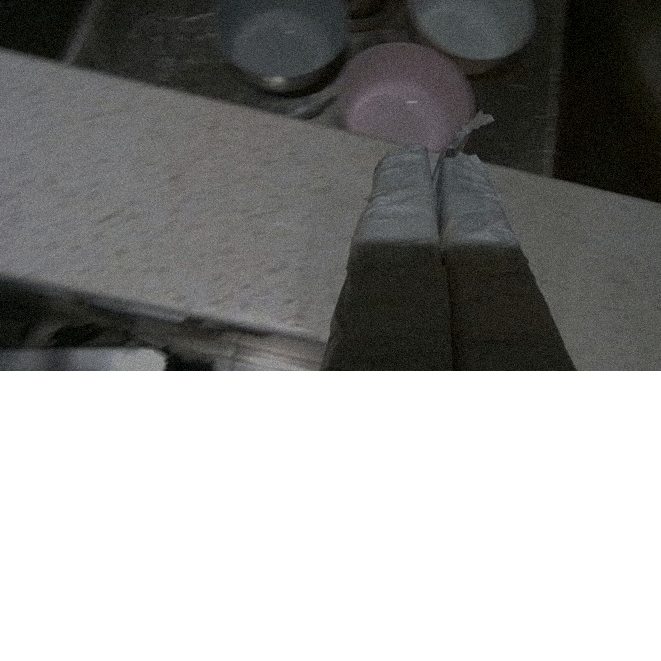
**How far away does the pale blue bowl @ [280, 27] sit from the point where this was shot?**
about 0.542 m

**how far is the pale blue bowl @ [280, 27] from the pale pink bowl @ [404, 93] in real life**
about 0.146 m

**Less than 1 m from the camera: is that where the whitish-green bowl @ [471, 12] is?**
yes

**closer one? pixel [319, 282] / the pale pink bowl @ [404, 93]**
pixel [319, 282]

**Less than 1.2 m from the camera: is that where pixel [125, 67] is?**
yes

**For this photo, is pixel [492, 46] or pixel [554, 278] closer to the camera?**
pixel [554, 278]

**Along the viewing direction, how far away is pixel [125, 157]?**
about 0.243 m

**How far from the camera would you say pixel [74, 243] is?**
about 0.227 m

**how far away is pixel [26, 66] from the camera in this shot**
about 0.256 m

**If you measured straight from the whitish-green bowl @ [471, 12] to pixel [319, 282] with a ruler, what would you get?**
about 0.432 m

